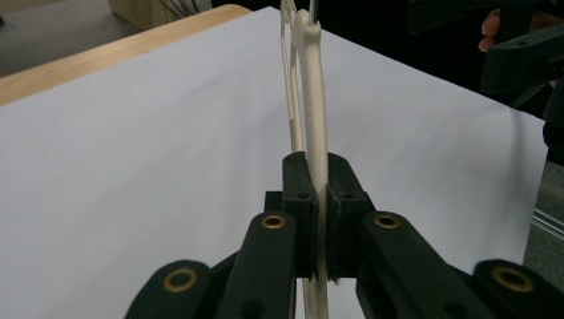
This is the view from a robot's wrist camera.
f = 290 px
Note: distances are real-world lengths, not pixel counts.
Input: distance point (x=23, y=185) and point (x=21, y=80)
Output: 211 mm
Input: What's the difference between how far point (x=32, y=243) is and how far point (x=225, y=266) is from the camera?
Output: 150 mm
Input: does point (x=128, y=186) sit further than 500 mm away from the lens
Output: no
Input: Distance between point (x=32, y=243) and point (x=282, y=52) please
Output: 360 mm
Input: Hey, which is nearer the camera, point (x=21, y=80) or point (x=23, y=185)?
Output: point (x=23, y=185)
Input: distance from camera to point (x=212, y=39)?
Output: 455 mm
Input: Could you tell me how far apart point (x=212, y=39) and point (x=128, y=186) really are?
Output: 292 mm
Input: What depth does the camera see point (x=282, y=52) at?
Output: 425 mm
